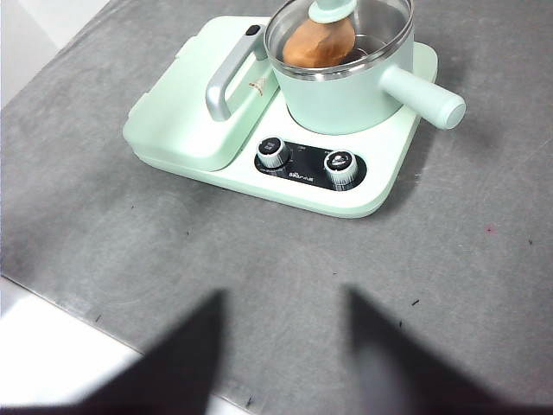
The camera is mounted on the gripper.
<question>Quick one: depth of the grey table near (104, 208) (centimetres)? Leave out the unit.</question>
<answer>56.4</answer>
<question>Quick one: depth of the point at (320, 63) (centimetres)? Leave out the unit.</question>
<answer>41.9</answer>
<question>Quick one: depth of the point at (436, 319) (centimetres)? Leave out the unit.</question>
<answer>36.3</answer>
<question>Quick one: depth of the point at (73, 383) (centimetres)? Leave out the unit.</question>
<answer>42.8</answer>
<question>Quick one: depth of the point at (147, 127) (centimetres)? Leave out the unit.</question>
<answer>49.4</answer>
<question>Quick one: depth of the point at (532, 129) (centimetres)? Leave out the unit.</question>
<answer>44.3</answer>
